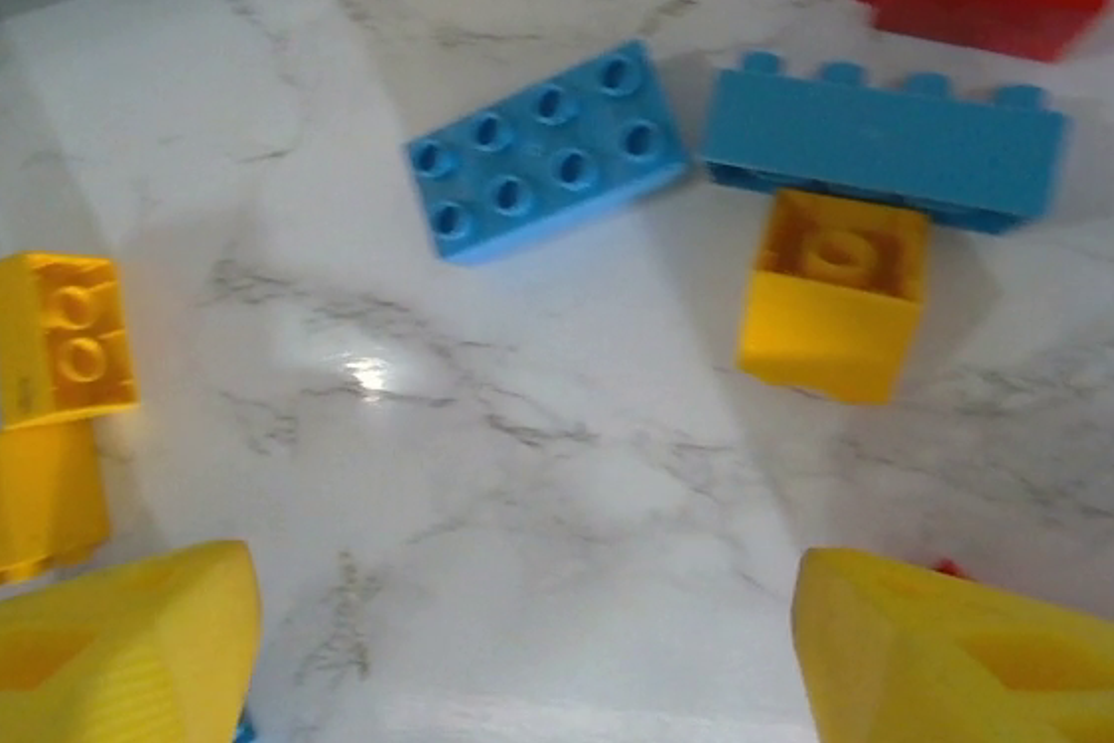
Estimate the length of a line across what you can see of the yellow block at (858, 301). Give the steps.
Real size ≈ 3.1 cm
Opposite edges: (754, 276), (918, 316)
Size in the image = sqrt((918 - 754)^2 + (316 - 276)^2) = 169 px
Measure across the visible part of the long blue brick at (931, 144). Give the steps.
Real size ≈ 6.2 cm
Opposite edges: (711, 104), (1057, 168)
Size in the image = sqrt((1057 - 711)^2 + (168 - 104)^2) = 352 px
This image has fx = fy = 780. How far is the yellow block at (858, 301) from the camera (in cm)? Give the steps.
Depth = focal length * real size / size in the image = 780 * 3.1 / 169 = 14.3 cm
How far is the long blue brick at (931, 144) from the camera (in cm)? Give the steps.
Depth = focal length * real size / size in the image = 780 * 6.2 / 352 = 13.7 cm
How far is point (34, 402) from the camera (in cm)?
21.6
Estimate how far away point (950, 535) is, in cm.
16.7
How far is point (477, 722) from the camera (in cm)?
20.1
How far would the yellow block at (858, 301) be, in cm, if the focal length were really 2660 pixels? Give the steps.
Depth = focal length * real size / size in the image = 2660 * 3.1 / 169 = 48.8 cm
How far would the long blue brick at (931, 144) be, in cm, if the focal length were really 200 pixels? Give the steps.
Depth = focal length * real size / size in the image = 200 * 6.2 / 352 = 3.5 cm
